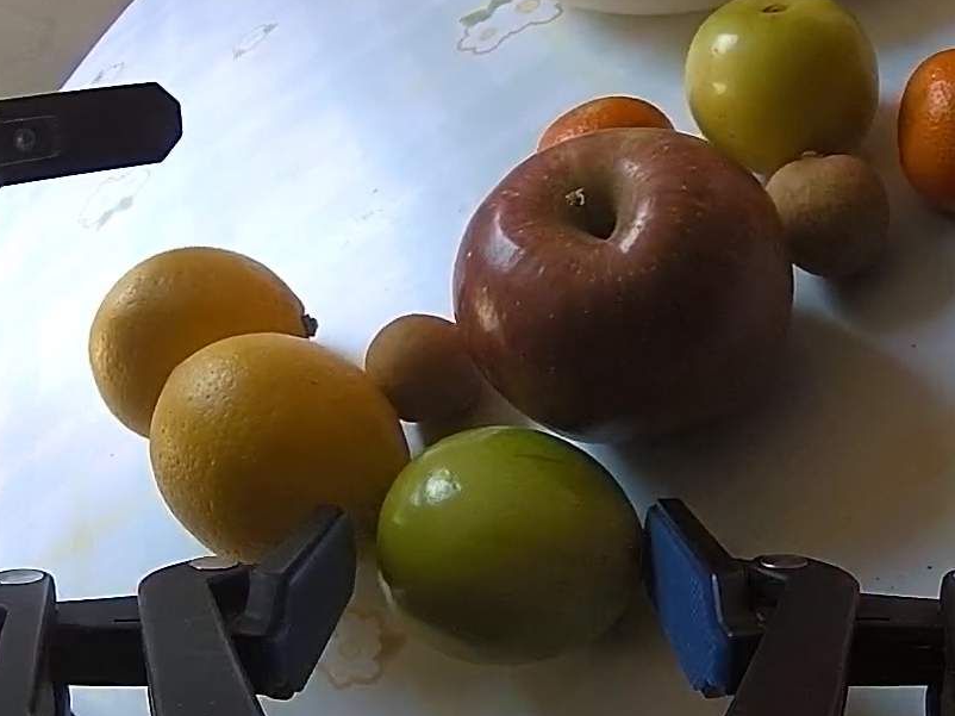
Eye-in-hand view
The segment joining the red apple at pixel (626, 284) and the green apple at pixel (778, 74) has a length of 2.9in.
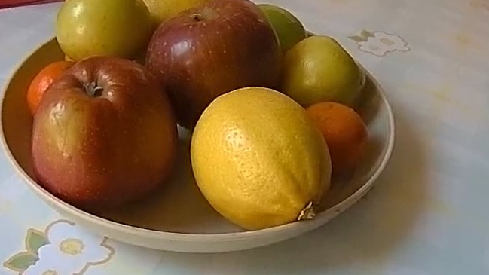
The segment joining the green apple at pixel (102, 18) and the big lemon at pixel (261, 160) has a length of 4.5in.
